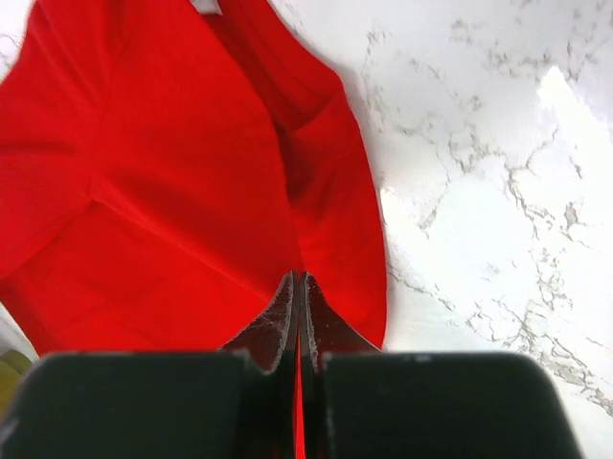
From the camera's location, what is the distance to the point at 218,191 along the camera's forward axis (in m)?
0.247

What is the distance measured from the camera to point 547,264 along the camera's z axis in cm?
18.9

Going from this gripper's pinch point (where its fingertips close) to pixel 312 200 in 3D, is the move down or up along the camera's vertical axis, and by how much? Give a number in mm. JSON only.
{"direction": "up", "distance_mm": 39}

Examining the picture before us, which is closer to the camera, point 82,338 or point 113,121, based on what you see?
point 113,121

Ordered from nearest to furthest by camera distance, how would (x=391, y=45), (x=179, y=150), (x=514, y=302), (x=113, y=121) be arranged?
1. (x=391, y=45)
2. (x=514, y=302)
3. (x=179, y=150)
4. (x=113, y=121)

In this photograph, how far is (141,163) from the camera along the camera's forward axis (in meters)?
0.273

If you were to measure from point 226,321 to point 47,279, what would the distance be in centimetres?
26.6

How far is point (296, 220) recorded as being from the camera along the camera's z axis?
0.761 ft

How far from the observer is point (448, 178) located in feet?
0.633

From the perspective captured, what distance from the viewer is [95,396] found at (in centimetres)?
3.2

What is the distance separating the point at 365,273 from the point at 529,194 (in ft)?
0.325

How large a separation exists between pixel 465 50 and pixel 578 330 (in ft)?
0.508

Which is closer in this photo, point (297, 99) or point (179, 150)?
point (297, 99)

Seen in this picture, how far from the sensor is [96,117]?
28.4cm

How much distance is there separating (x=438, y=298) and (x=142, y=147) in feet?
0.742

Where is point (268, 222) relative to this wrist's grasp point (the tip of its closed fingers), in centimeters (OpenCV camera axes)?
(-2.1, -2.6, 8.6)

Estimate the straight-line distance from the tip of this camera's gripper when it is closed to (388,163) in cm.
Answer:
9.2

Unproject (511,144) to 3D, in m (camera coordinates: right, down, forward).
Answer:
(0.097, -0.040, 0.174)

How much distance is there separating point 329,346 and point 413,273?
158mm

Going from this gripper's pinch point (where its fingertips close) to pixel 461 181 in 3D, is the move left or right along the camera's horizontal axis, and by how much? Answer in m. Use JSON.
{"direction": "right", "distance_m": 0.082}

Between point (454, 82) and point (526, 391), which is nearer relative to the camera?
point (526, 391)

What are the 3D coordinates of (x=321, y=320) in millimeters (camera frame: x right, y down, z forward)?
(4, 23, 95)

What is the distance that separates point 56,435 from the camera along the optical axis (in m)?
0.030

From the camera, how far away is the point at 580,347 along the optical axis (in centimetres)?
19.8

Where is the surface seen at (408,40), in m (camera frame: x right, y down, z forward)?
(0.049, -0.089, 0.175)

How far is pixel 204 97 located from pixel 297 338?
0.620ft

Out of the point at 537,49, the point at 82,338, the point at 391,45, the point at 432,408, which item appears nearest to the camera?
the point at 432,408
